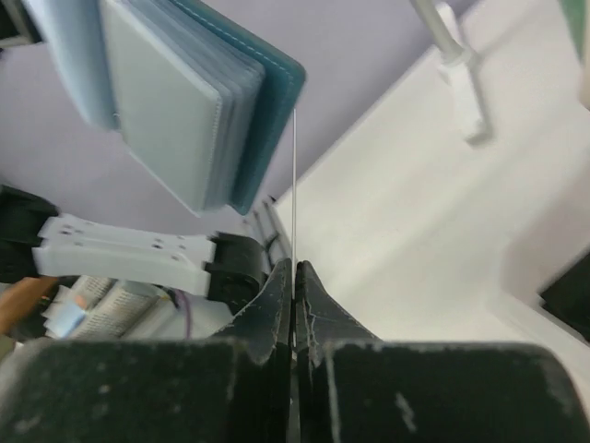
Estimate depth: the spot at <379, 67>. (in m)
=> 0.747 m.
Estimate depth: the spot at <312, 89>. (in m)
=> 0.742 m.
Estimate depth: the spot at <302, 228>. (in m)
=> 0.673 m.
